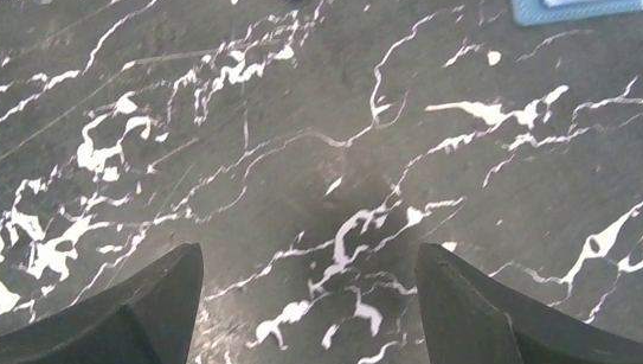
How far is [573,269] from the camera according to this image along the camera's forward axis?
9.18 inches

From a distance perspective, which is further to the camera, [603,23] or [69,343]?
[603,23]

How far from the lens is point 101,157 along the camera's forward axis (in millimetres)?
247

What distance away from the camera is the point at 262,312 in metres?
0.239

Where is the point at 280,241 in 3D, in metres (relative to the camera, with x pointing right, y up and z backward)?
(-0.020, -0.028, -0.240)

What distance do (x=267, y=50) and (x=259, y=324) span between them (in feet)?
0.424

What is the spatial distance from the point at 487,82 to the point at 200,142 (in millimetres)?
138

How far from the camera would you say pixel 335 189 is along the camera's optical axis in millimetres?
240

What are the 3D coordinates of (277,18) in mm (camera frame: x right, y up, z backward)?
(-21, 78, -246)

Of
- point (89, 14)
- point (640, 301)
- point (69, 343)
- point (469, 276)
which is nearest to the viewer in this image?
point (69, 343)

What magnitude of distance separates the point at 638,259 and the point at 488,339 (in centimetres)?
18.4

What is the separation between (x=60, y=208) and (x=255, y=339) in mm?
114

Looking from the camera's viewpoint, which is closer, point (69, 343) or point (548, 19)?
point (69, 343)

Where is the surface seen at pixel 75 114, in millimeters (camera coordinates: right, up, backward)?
(-121, 33, -249)

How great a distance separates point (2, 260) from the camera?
24.6 centimetres

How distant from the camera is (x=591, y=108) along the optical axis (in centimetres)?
23.7

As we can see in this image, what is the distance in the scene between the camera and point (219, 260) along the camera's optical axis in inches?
9.49

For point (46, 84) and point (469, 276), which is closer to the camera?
point (469, 276)

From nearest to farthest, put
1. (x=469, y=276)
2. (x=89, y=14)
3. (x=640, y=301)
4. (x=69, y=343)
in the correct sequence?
(x=69, y=343)
(x=469, y=276)
(x=640, y=301)
(x=89, y=14)

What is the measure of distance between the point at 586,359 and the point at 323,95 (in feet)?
0.639

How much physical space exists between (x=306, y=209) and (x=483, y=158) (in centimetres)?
8.5

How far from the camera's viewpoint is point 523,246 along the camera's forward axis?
0.770ft

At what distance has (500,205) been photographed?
236 mm
